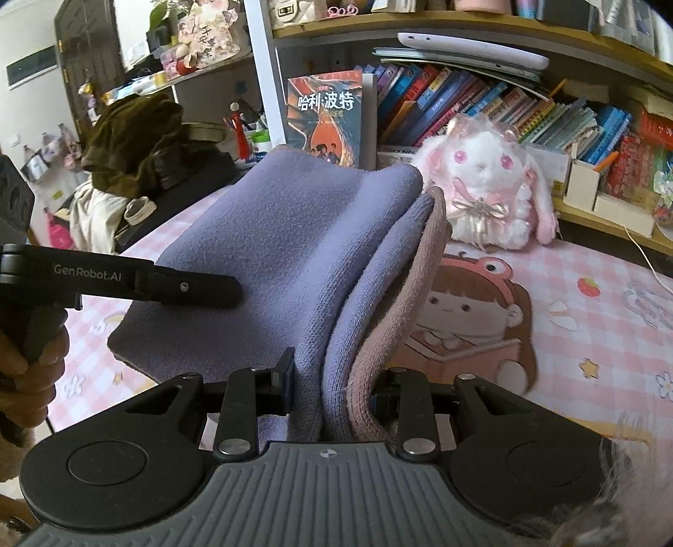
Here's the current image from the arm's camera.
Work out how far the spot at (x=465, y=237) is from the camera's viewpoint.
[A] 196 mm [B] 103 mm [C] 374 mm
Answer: [C]
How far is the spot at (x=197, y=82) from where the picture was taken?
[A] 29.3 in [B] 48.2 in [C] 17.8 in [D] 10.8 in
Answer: [A]
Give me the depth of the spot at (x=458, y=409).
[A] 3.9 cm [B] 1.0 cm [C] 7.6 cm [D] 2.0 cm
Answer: [C]
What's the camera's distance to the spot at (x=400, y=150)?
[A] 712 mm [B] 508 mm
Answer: [B]
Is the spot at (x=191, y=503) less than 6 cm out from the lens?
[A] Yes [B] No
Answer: [A]
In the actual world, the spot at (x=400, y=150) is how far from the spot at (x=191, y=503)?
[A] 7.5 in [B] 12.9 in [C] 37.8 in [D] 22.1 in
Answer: [D]
